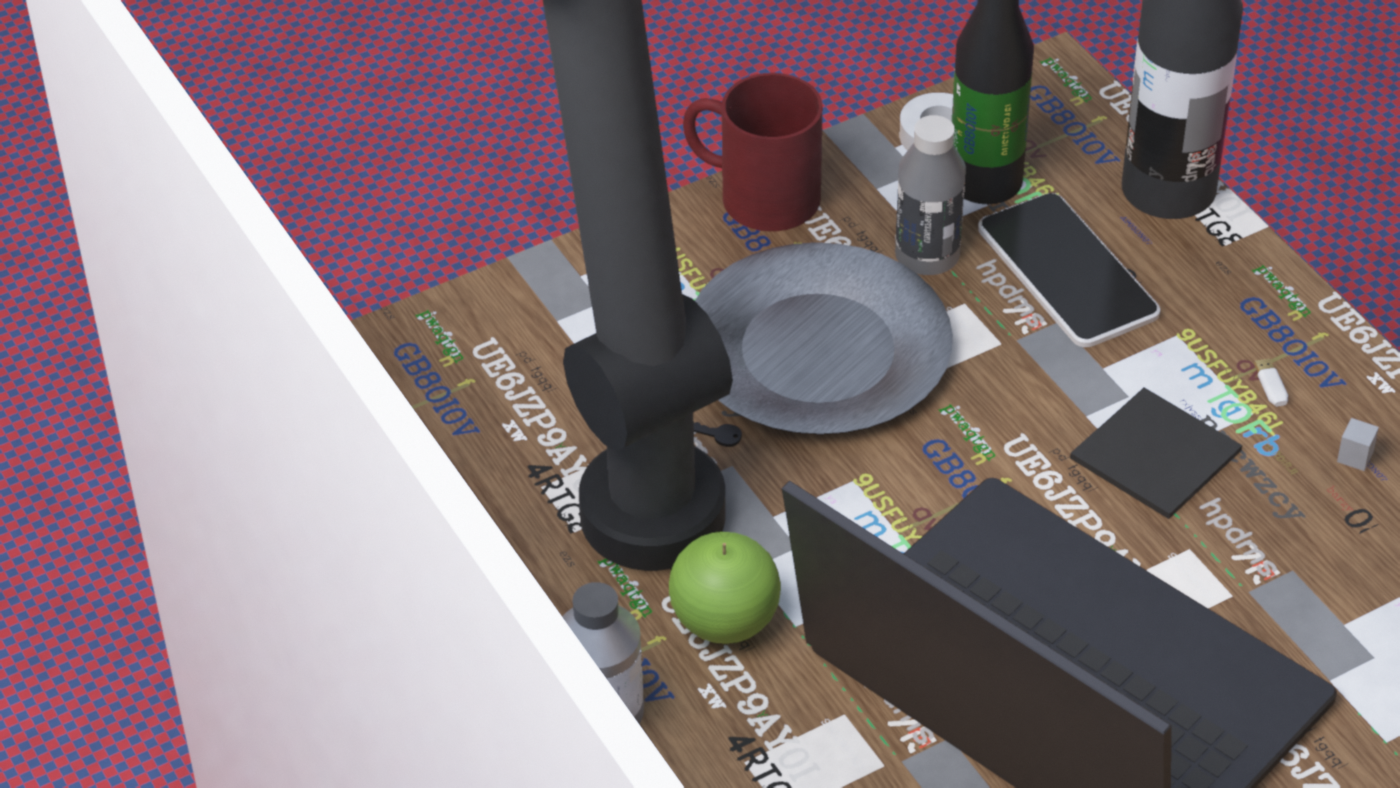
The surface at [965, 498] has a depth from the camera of 226 cm.
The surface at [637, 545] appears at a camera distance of 221 cm.
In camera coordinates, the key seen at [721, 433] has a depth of 232 cm.
